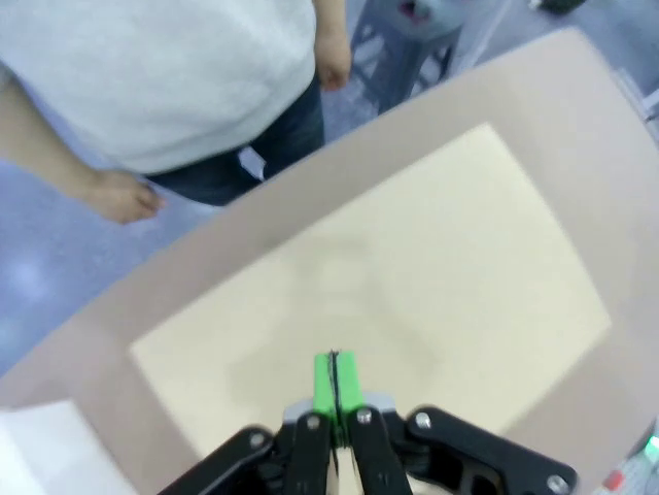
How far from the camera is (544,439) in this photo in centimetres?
37.1

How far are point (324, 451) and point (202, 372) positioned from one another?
7.10 inches

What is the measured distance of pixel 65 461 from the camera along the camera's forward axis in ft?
0.857

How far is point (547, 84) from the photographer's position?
42.5 cm

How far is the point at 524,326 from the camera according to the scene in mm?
264

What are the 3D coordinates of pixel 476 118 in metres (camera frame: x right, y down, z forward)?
(0.169, -0.181, 0.407)

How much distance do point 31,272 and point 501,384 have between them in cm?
169.0

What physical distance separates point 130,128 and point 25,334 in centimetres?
145.0

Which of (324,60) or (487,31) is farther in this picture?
(487,31)

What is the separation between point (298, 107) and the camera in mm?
524

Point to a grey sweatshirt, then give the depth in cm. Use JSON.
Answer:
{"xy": [155, 72], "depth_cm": 26.7}

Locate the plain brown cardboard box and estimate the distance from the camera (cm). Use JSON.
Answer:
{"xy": [391, 310], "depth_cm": 25.8}

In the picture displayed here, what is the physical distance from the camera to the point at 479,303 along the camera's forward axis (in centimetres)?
26.3

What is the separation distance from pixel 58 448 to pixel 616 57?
9.319 feet

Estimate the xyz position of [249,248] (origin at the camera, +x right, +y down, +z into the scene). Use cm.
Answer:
(-8.9, -2.0, 36.9)

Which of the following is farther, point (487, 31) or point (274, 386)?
point (487, 31)

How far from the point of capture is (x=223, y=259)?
0.366 metres

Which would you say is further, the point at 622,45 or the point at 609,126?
the point at 622,45

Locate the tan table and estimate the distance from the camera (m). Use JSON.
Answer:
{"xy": [94, 330], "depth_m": 0.347}

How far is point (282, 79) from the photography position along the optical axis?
38.7 cm
